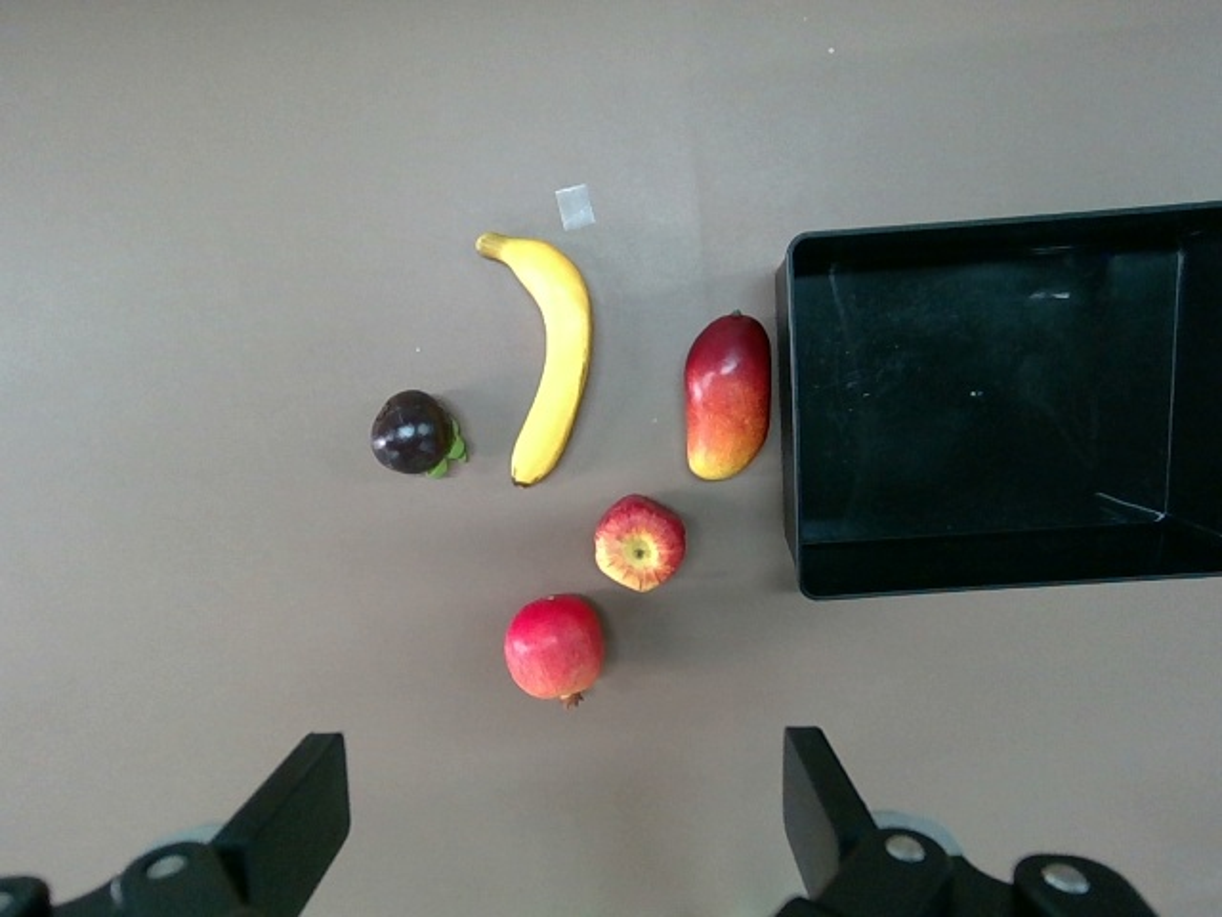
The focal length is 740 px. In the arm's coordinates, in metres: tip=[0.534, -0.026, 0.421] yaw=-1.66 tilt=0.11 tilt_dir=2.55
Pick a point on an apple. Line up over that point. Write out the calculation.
Apple: pixel (640, 543)
Going straight down, the gripper lands at: (631, 447)
Offset right in the picture: about 0.008 m
Offset up in the picture: about -0.063 m
Picture right, in the arm's axes = (cos(yaw), sin(yaw)) = (cos(-1.66), sin(-1.66)) = (-0.089, -0.996)
Picture up, in the arm's axes = (-sin(yaw), cos(yaw)) = (0.996, -0.089)
Move = offset right * picture right + offset up * picture up = 0.008 * (-0.089, -0.996) + (-0.063) * (0.996, -0.089) = (-0.063, -0.002) m
Goal = tip + move = (0.534, -0.026) + (-0.063, -0.002) = (0.471, -0.028) m
Distance to move = sqrt((-0.063)^2 + (-0.002)^2) = 0.063 m
Lined up before the move (within 0.02 m)? 0.063 >= 0.02, so no
